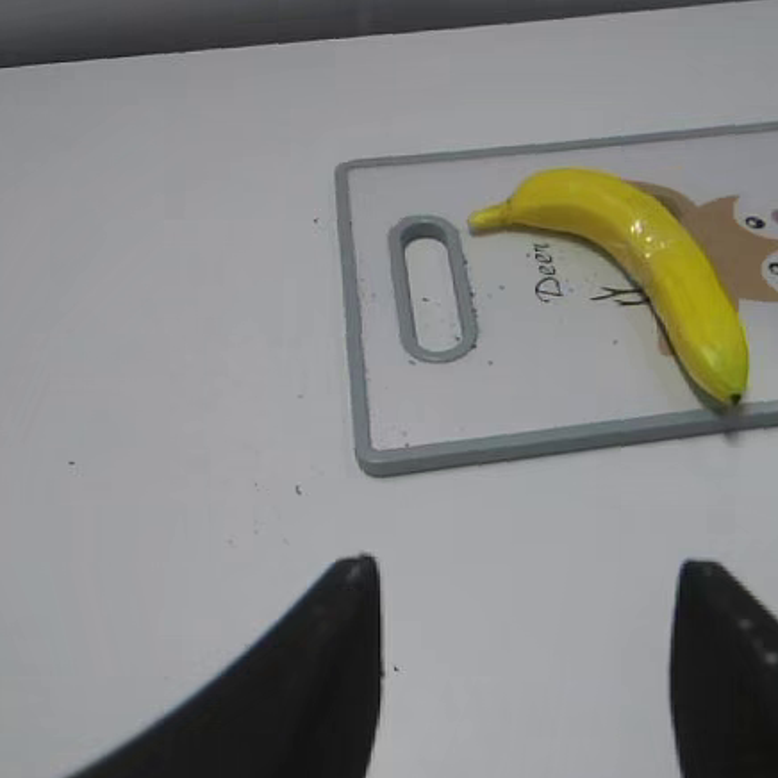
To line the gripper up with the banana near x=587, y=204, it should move 37 millimeters to the right and 1 millimeter up.
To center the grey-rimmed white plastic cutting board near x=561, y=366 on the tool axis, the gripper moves 21 millimeters to the right and 71 millimeters down.
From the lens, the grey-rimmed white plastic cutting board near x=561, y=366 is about 448 millimeters away.
